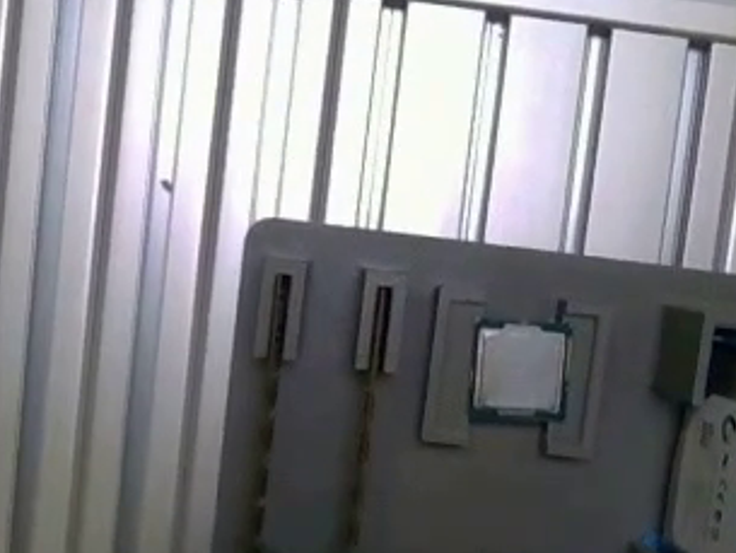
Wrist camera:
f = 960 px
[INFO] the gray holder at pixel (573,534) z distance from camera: 364 mm.
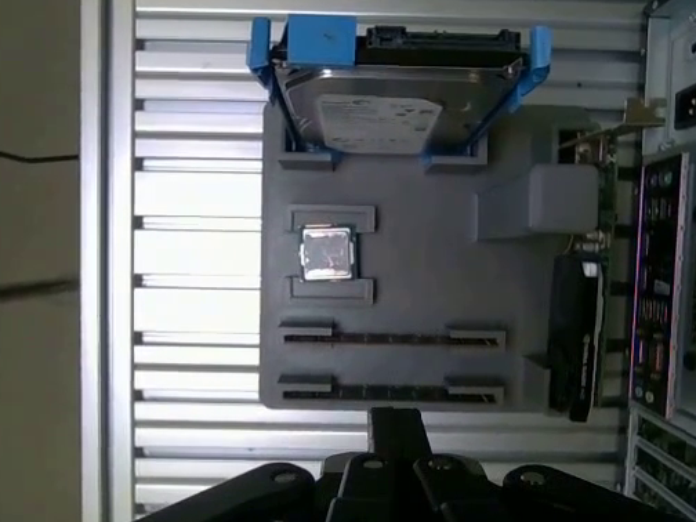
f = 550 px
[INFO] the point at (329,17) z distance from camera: 209 mm.
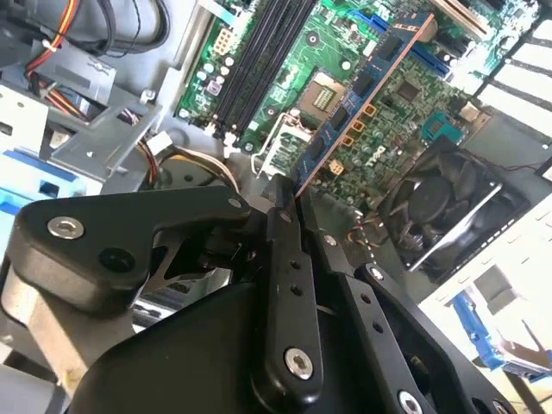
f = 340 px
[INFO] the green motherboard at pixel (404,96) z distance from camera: 327 mm.
